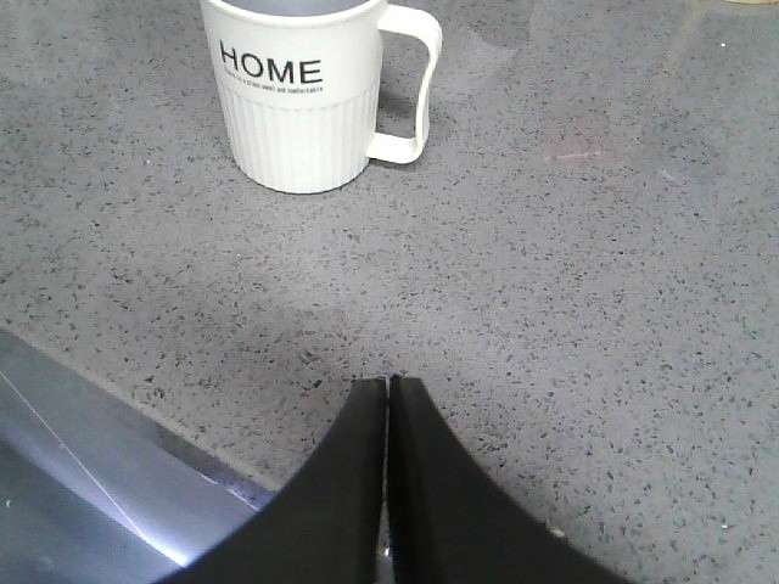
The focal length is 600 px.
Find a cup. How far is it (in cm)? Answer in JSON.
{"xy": [296, 61], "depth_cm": 25.0}
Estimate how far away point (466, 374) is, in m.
0.25
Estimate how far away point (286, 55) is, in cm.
24.8
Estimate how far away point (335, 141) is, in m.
0.29
